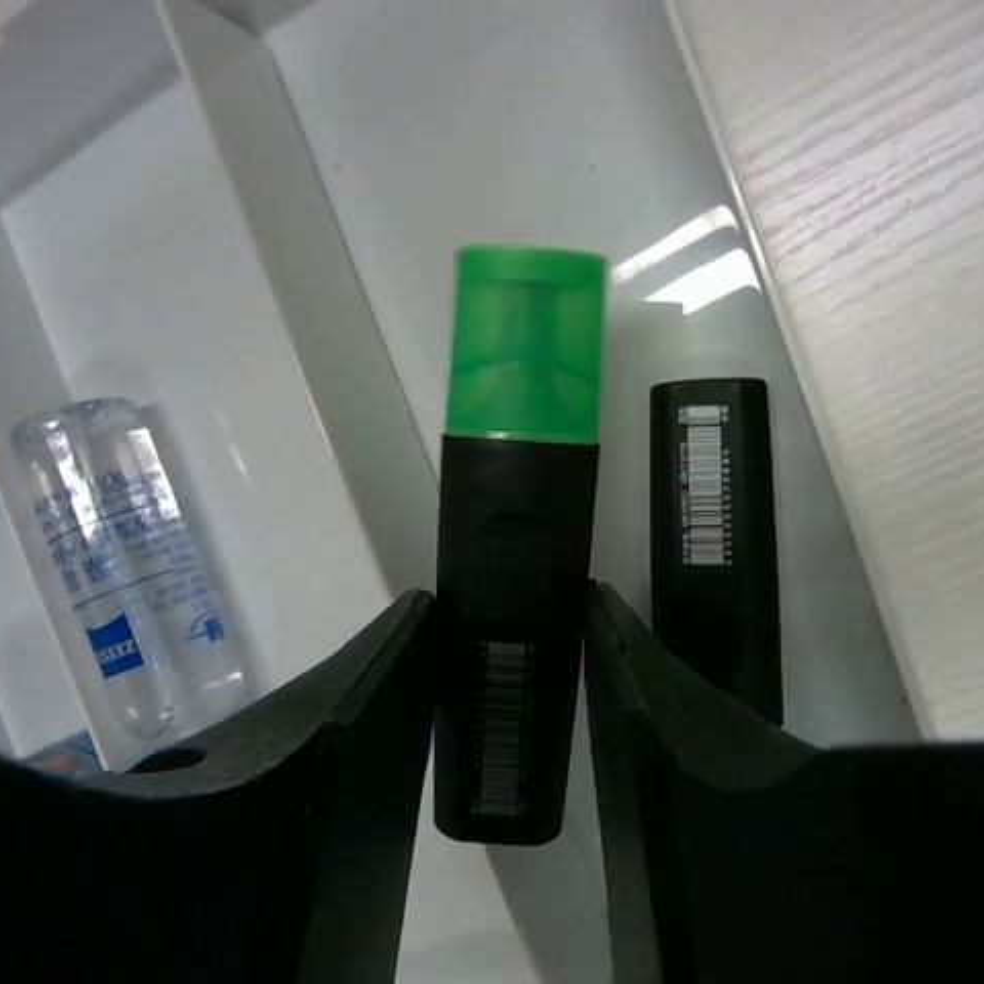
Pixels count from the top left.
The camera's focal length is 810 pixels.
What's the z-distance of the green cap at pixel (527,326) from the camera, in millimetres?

about 128 mm

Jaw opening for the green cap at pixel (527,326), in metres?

about 0.024 m

